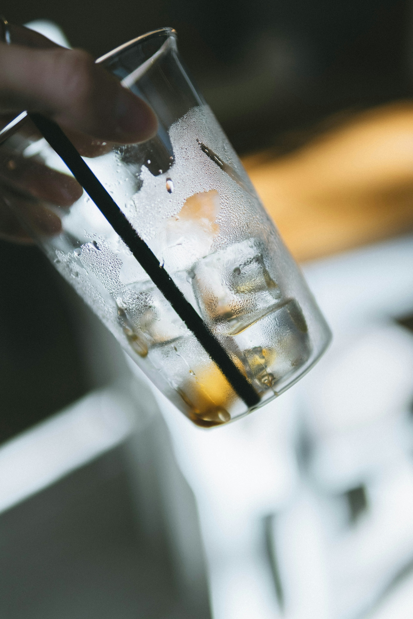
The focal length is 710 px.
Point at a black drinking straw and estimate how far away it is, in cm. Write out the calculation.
Location: (145, 255)
Endpoints: (36, 114), (257, 403)
Size in pixels = √((257 - 36)² + (403 - 114)²) = 364 px
True size ≈ 11.7 cm
Depth = focal length · true size / size in pixels = 710 · 11.7 / 364 = 22.8 cm
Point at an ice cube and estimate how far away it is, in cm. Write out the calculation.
Location: (234, 287)
Endpoints: (221, 333), (248, 239)
Size in pixels = √((248 - 221)² + (333 - 239)²) = 98 px
True size ≈ 3.4 cm
Depth = focal length · true size / size in pixels = 710 · 3.4 / 98 = 24.6 cm
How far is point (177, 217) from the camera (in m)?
0.234
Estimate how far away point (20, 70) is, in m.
0.218
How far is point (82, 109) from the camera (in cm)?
21.6
